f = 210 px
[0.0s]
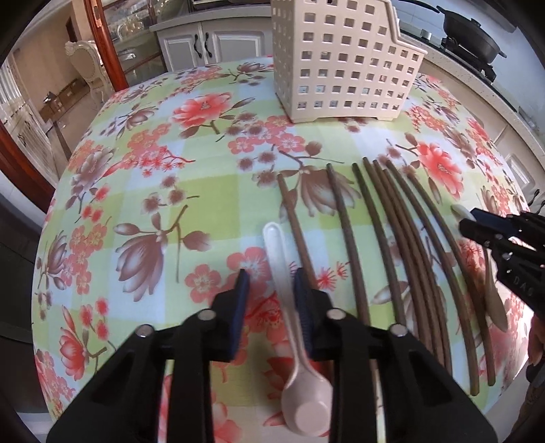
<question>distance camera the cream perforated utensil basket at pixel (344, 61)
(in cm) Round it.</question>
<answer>roughly 13cm</answer>
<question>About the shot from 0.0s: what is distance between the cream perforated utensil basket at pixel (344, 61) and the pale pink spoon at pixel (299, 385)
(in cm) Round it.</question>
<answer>roughly 24cm</answer>
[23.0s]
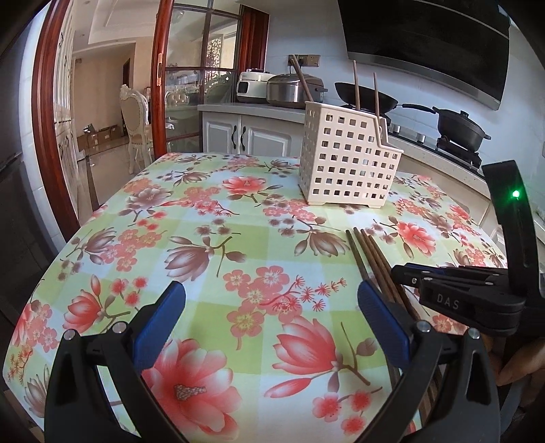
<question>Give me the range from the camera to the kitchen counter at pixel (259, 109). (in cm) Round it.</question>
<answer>roughly 84cm</answer>
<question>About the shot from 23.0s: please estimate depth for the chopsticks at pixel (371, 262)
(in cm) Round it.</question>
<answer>roughly 21cm</answer>
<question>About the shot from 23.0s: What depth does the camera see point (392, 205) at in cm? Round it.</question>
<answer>roughly 34cm</answer>
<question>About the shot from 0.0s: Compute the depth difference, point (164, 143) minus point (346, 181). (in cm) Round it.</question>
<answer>roughly 3cm</answer>
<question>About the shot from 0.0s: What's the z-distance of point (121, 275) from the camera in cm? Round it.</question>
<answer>roughly 13cm</answer>
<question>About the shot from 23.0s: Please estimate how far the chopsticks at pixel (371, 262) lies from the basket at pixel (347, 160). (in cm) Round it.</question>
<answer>roughly 14cm</answer>
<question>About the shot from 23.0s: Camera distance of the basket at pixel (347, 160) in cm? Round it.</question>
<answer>roughly 27cm</answer>
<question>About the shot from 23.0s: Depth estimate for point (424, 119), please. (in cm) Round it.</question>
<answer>roughly 82cm</answer>
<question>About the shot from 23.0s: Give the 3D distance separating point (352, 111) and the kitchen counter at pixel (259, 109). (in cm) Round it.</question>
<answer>roughly 74cm</answer>
